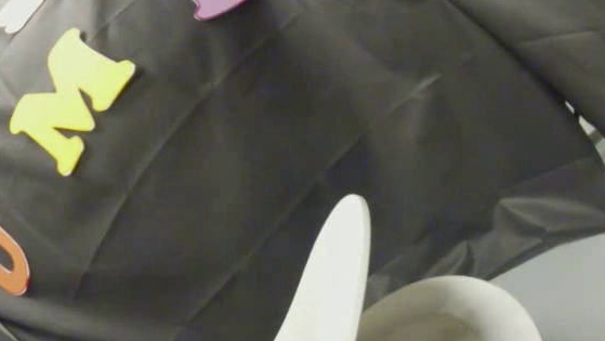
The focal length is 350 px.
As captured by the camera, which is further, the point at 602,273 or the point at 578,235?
the point at 578,235

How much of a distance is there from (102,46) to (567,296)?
137.6 centimetres

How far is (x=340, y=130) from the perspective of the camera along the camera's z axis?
0.894 metres

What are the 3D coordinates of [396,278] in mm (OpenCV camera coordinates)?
(287, 374, 989)

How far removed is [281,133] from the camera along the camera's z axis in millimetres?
892

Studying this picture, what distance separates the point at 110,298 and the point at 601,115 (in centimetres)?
143.0

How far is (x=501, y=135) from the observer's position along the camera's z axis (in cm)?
78.0

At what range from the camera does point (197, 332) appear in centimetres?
100.8

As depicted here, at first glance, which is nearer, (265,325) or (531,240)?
(531,240)

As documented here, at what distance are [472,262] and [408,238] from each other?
229 millimetres

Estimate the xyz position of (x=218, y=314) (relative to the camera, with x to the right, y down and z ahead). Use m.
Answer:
(-0.284, 0.505, 0.999)

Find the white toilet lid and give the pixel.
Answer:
(321, 313)

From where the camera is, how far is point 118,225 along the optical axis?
2.990ft

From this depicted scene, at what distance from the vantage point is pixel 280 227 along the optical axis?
94.7 centimetres

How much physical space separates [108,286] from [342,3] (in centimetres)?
113.8

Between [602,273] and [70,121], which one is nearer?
[602,273]

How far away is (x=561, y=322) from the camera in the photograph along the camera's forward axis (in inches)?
20.59

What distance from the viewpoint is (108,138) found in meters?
0.852
